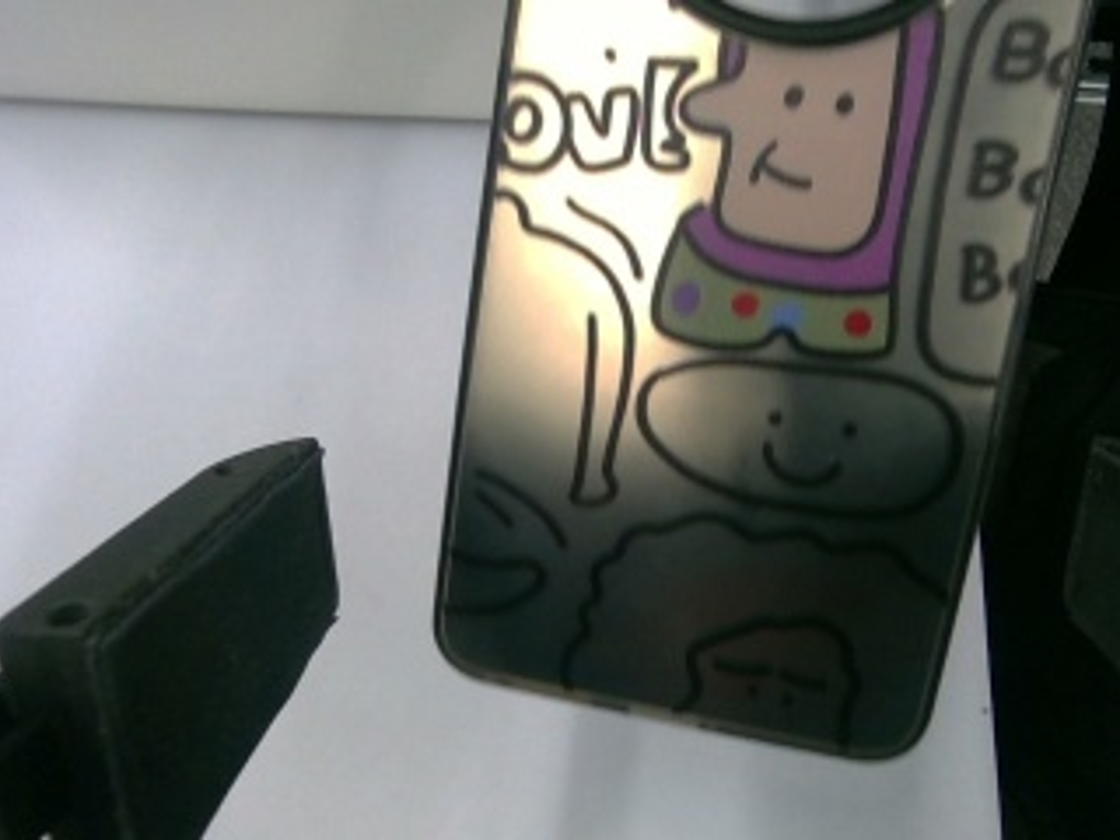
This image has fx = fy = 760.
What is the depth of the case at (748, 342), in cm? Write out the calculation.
Actual size ≈ 7.7 cm
Endpoints: (474, 297), (1005, 385)
Size in pixels = √((1005 − 474)² + (385 − 297)²) = 538 px
Distance = focal length × actual size ÷ size in pixels = 760 × 7.7 ÷ 538 = 10.9 cm
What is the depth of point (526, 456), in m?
0.117
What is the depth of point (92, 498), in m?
0.215
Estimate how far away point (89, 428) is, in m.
0.224
